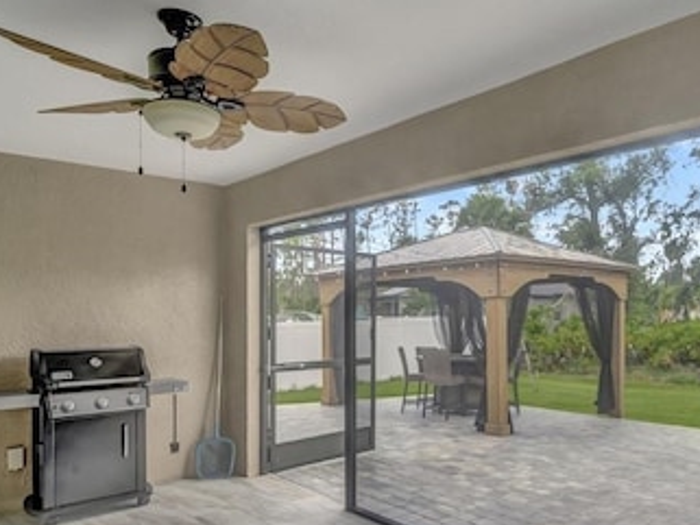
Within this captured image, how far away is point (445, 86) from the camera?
297 cm

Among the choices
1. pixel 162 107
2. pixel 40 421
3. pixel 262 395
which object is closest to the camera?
pixel 162 107

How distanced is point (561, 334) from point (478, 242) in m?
1.18

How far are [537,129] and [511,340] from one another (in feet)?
11.0

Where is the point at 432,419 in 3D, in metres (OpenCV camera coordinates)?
(0.98, 1.81, 6.26)

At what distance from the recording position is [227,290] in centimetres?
541

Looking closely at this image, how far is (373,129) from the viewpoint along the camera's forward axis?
372 centimetres

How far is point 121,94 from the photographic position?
331 centimetres

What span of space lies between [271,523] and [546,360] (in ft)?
9.55

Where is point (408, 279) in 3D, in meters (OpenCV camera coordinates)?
(0.64, 0.20, 5.80)

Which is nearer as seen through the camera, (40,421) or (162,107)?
(162,107)

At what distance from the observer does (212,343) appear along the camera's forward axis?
5351 mm

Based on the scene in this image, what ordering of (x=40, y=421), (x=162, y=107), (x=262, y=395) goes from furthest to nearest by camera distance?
(x=262, y=395)
(x=40, y=421)
(x=162, y=107)

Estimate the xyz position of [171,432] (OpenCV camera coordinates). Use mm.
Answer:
(-1482, 1483, 5045)

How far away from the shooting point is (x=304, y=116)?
242cm

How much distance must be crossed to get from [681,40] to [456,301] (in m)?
4.12

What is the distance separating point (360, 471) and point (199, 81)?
374 cm

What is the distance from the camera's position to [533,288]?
5.44 meters

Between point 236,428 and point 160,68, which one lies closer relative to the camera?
point 160,68

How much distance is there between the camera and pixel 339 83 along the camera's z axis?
301 centimetres

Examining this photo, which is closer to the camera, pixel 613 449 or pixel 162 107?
pixel 162 107

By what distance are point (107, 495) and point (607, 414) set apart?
4.15 meters

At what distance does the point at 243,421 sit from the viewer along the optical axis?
5.06 m
